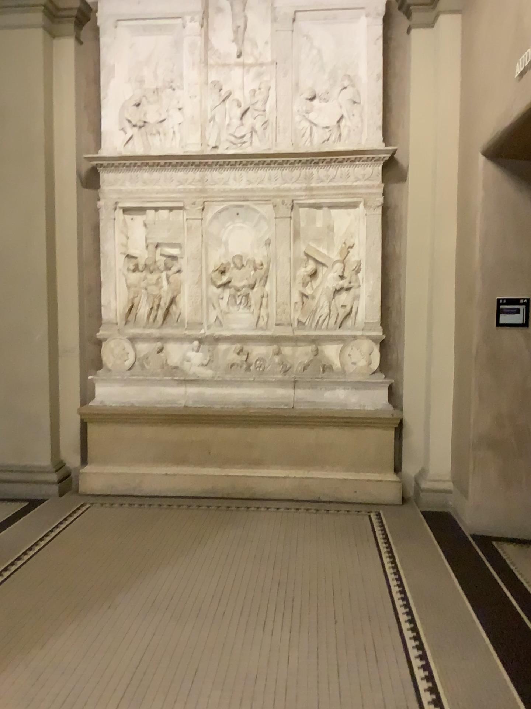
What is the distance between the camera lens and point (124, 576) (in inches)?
138

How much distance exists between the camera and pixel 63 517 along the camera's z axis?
14.6ft

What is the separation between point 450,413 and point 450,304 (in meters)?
0.87

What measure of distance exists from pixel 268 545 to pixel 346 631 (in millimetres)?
1159

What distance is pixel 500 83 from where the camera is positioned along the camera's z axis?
11.5 feet

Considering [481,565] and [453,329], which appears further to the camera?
[453,329]

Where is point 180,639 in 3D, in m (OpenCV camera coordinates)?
(-0.42, 1.38, 2.83)

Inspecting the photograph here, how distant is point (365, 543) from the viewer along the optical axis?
403 cm

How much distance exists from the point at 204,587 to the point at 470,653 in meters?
1.45

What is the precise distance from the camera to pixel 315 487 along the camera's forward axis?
4.89m

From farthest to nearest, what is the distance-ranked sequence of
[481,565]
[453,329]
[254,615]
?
[453,329] > [481,565] > [254,615]

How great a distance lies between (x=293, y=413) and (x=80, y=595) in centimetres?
227

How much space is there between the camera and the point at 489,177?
4.10 meters

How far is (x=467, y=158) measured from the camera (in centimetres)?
434

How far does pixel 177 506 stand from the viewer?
4746 mm

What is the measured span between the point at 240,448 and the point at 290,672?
2506mm

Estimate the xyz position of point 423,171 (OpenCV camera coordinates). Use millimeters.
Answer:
(1324, -1527, 4980)

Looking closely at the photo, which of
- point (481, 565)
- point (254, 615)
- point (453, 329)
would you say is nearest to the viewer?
point (254, 615)

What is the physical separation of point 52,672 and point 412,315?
3.67 m

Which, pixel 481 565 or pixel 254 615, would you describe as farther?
pixel 481 565

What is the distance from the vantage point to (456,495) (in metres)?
4.68

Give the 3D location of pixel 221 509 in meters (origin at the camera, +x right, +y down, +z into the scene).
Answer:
(-0.36, 1.26, 4.72)
